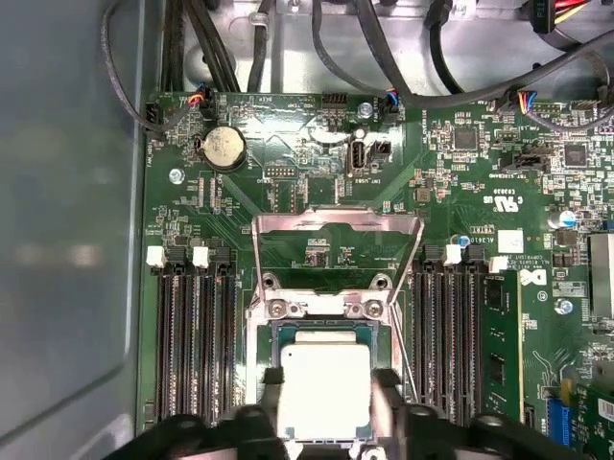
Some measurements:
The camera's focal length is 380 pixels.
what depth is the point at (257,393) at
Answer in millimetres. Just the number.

182

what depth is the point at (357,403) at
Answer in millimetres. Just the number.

176

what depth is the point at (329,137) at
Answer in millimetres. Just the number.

193

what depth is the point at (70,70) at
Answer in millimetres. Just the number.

130

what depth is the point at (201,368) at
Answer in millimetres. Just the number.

181

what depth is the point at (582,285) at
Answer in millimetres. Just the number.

191

